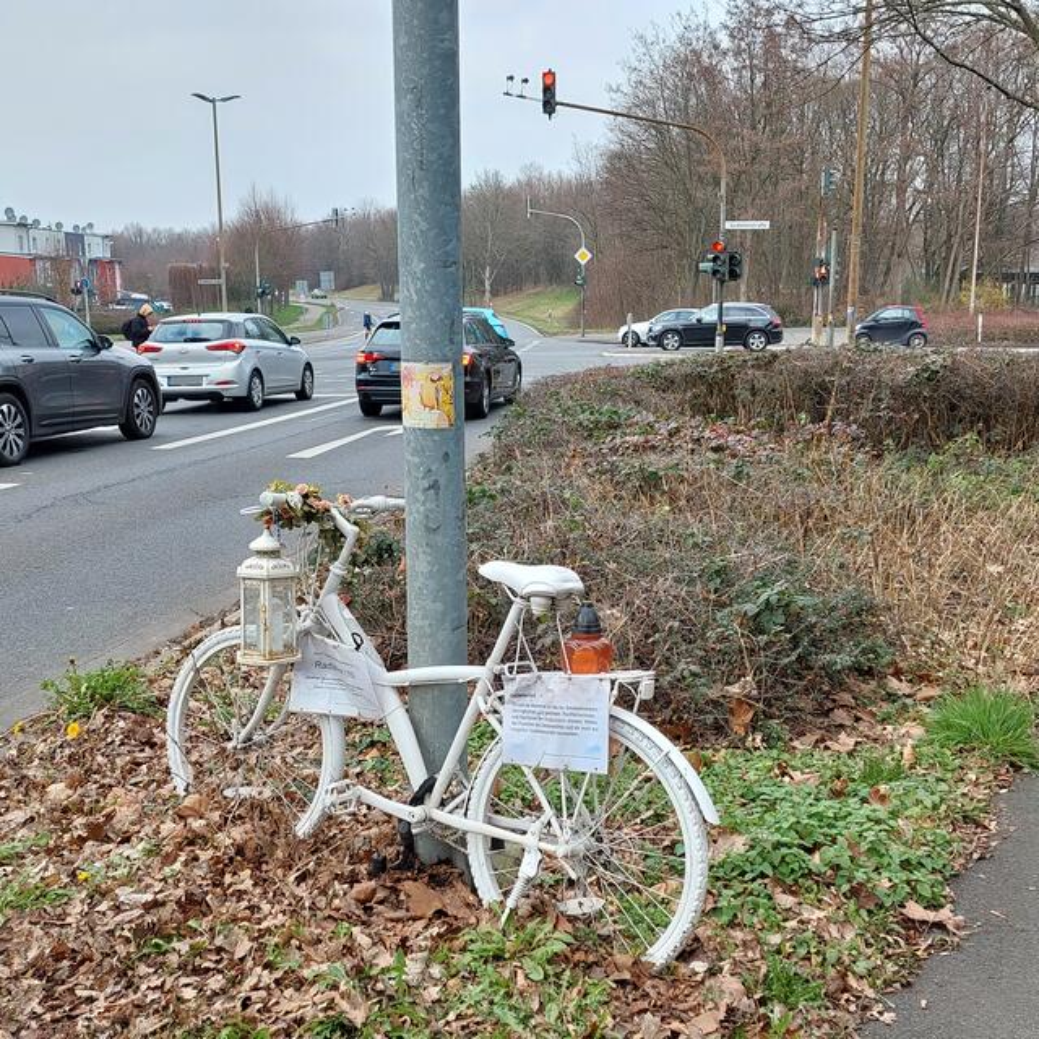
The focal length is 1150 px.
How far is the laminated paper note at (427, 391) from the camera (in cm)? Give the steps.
Opposite edges: (427, 363), (427, 429)
Physical span: about 19.1 cm
Span in pixels = 429 - 363 = 66 px
Distance = focal length * physical span / span in pixels = 1150 * 19.1 / 66 = 332.8 cm
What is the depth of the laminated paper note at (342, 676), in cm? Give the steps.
Opposite edges: (288, 704), (382, 704)
Physical span: about 28.8 cm
Span in pixels = 382 - 288 = 94 px
Distance = focal length * physical span / span in pixels = 1150 * 28.8 / 94 = 352.3 cm
